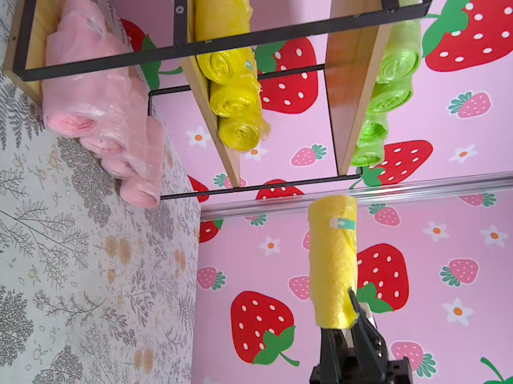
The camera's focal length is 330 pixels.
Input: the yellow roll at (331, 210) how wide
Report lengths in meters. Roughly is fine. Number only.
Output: 0.05
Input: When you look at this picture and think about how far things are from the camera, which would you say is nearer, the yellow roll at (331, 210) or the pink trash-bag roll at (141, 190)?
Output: yellow roll
